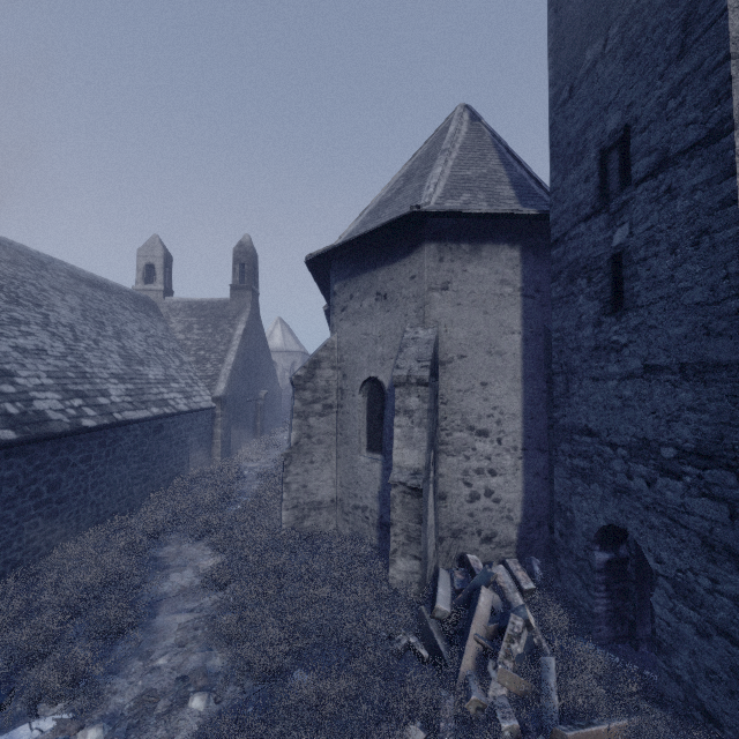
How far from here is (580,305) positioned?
6012 mm

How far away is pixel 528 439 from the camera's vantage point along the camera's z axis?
7598 millimetres

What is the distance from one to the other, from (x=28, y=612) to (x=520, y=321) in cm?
994

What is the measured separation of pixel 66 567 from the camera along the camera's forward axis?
703 centimetres

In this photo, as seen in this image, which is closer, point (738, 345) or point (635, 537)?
point (738, 345)

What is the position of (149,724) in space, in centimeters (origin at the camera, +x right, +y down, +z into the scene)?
(-249, 402, 418)

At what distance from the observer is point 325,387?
9.53 metres

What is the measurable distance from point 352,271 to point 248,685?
8.11m

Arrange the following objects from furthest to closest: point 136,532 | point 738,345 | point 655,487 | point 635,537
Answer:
point 136,532, point 635,537, point 655,487, point 738,345

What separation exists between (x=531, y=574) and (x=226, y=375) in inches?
590

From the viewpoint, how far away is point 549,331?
7547 millimetres

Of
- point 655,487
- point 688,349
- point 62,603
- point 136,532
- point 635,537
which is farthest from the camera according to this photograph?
point 136,532

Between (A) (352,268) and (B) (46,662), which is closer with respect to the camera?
(B) (46,662)

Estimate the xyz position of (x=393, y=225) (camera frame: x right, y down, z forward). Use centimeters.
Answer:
(50, -305, 785)

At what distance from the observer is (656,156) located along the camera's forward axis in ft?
14.8

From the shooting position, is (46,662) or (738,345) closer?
(738,345)

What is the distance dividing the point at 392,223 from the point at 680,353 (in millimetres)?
5418

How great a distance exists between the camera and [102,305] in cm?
1557

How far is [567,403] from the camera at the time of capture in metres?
6.35

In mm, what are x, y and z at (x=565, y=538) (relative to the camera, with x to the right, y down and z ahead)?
(3383, 2924, 6387)

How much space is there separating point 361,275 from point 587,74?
5.44m

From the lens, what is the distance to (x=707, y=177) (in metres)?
3.86

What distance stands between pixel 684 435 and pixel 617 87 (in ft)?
15.9
